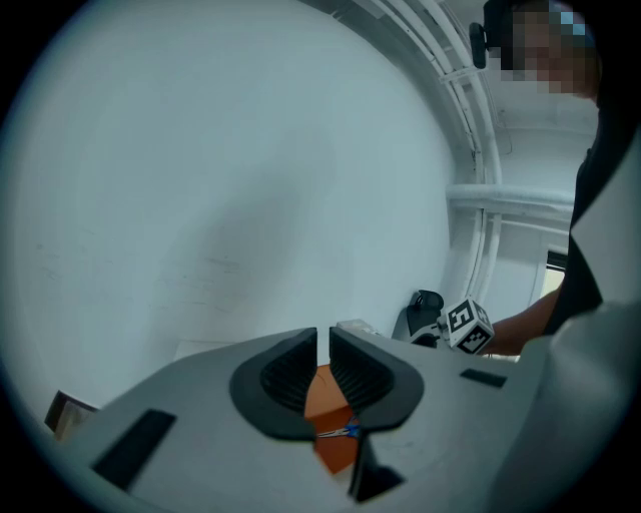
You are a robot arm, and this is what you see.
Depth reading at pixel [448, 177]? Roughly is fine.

1167 millimetres

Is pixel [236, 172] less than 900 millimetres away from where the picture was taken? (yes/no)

yes

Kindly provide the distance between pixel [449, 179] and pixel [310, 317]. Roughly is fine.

1807 millimetres

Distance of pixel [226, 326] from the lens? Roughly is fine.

438 millimetres

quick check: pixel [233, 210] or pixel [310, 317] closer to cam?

pixel [233, 210]

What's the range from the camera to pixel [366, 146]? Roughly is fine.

573 millimetres

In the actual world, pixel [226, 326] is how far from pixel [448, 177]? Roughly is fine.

2039 millimetres

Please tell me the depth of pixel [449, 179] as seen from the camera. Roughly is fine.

1189 millimetres

